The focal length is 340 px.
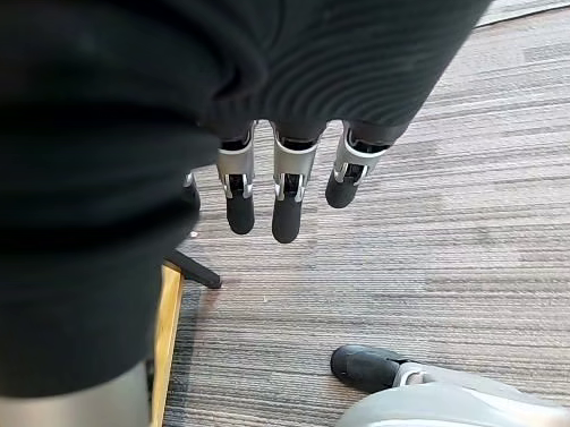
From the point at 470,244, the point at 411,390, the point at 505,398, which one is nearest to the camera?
the point at 411,390

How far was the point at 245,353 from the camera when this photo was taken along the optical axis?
1.806 ft

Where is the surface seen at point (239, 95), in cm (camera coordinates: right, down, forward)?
(-0.8, -2.1, 6.1)

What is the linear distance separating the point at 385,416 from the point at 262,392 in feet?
1.433

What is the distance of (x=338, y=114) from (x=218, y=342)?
1.848ft

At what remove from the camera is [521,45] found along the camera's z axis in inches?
25.19

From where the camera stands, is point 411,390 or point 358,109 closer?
point 358,109

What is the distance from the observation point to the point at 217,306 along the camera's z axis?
0.596m

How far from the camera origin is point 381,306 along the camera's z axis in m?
0.528

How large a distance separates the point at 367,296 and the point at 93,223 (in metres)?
0.533

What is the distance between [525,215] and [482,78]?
0.263 metres

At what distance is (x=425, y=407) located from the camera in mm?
145

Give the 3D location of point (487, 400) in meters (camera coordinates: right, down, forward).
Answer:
(0.113, 0.105, 0.189)

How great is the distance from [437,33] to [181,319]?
2.059 ft

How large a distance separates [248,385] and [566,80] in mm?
715

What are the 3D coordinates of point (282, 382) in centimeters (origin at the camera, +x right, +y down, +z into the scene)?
(-0.4, 26.7, 51.9)

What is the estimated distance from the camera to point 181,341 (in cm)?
58.7

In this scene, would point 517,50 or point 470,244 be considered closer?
point 470,244

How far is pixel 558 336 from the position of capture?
45.7 cm

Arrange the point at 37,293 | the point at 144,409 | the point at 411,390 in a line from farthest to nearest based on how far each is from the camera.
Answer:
the point at 411,390, the point at 144,409, the point at 37,293

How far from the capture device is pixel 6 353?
4.6 cm

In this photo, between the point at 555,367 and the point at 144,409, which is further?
the point at 555,367

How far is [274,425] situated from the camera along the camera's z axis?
1.631 ft
